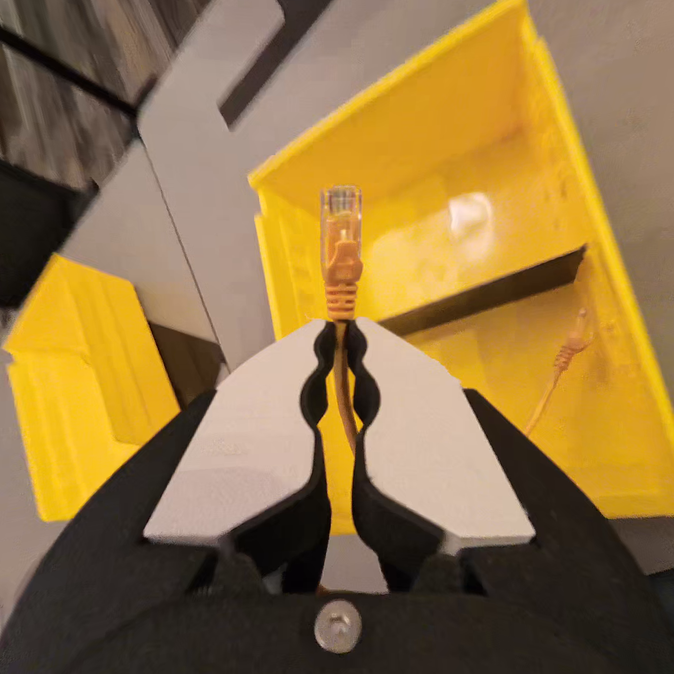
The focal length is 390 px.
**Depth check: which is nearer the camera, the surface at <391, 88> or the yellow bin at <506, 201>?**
The surface at <391, 88>

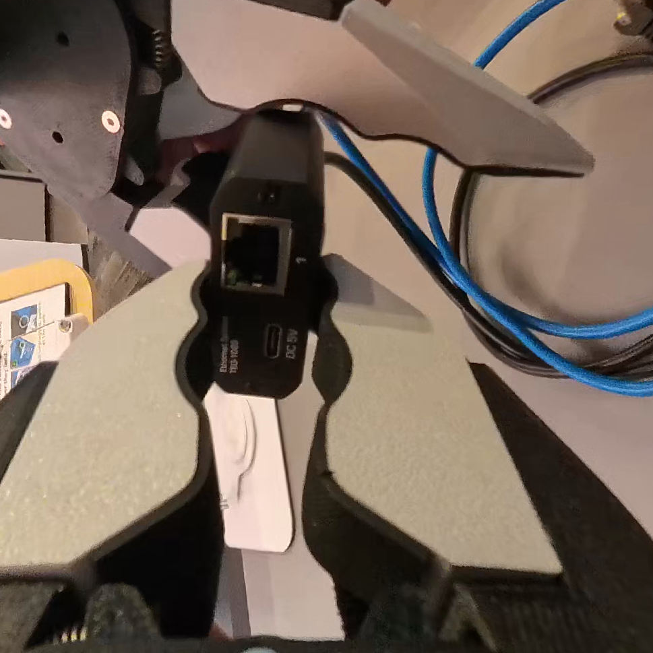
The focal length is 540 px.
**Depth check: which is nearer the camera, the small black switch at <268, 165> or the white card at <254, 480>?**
The small black switch

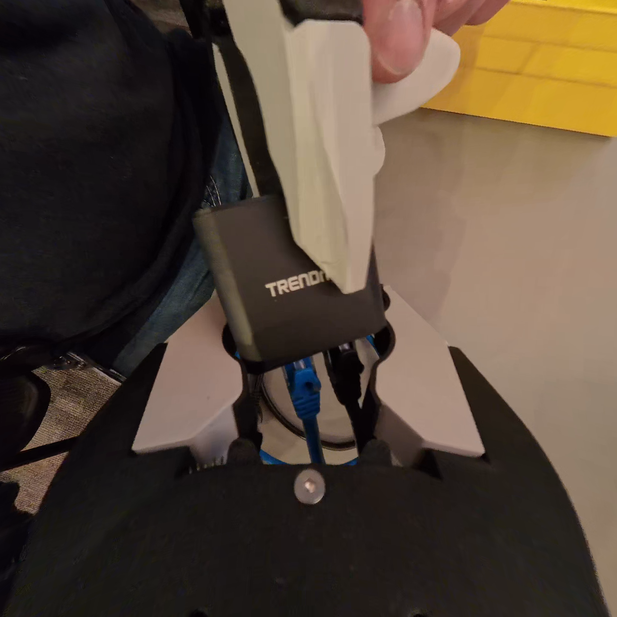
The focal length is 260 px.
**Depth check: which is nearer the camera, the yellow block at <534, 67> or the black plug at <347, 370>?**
The black plug

